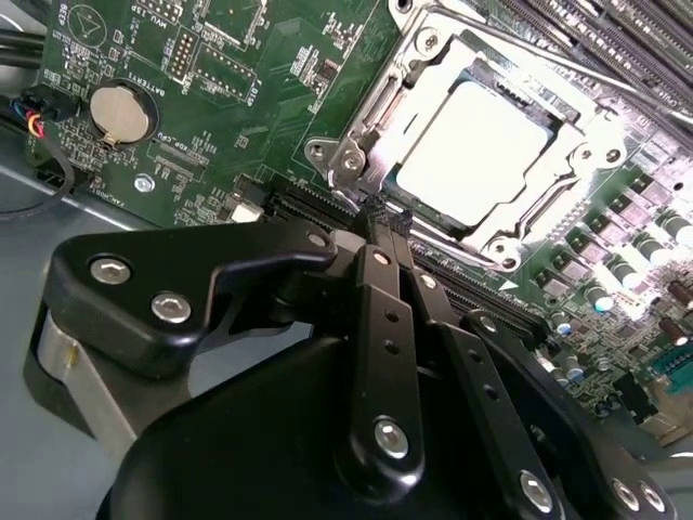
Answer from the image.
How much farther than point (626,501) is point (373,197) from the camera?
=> That's about 8.3 centimetres.
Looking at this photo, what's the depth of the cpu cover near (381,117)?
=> About 14.7 centimetres.
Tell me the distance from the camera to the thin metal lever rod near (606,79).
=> 14.2 centimetres or so.
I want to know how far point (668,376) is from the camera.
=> Close to 21.0 centimetres.
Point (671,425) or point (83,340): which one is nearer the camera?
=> Closer: point (83,340)
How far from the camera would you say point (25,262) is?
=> 14.0 centimetres from the camera.
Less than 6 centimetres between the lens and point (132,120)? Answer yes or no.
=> No.
